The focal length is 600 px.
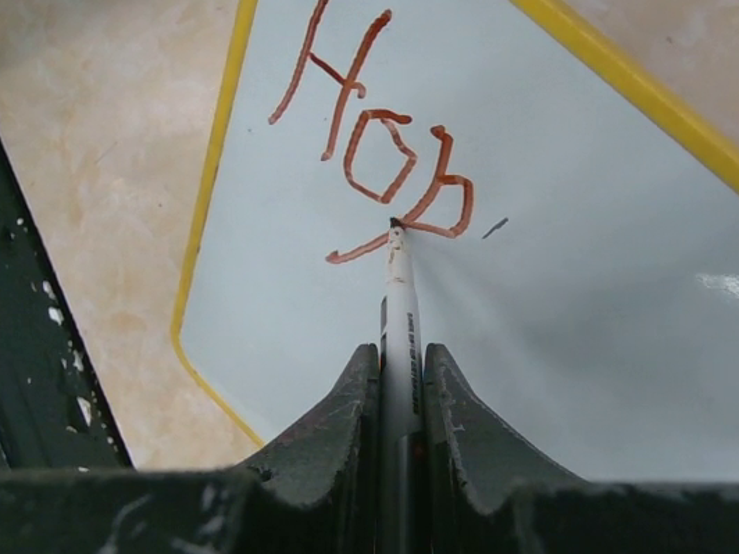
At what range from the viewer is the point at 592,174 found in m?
0.136

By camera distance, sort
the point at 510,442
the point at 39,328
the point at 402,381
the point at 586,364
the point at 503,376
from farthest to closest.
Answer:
the point at 39,328
the point at 503,376
the point at 586,364
the point at 402,381
the point at 510,442

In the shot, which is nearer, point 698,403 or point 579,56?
point 579,56

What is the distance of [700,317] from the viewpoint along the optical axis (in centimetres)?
13.7

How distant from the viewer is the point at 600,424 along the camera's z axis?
172mm

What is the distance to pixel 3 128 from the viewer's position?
0.399 meters

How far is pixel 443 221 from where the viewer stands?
0.567 feet

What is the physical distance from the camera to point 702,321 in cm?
13.7

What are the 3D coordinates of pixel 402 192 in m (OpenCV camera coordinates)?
(0.010, -0.025, 0.180)

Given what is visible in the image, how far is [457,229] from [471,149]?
0.082ft

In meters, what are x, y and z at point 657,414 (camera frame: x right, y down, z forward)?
(0.079, 0.038, 0.158)

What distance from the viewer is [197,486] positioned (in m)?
0.035

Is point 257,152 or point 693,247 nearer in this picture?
point 693,247

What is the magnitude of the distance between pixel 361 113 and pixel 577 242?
73mm

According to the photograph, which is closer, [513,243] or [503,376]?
[513,243]

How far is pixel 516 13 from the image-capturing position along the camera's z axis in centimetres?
13.2

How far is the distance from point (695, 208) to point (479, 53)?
6.2cm

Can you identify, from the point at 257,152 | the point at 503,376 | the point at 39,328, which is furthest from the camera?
the point at 39,328

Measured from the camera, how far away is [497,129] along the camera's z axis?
0.148 m

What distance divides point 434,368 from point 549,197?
0.184 ft

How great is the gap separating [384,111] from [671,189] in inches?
3.20

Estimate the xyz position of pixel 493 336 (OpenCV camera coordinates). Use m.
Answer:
(0.038, 0.018, 0.182)

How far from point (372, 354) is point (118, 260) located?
29.5 cm
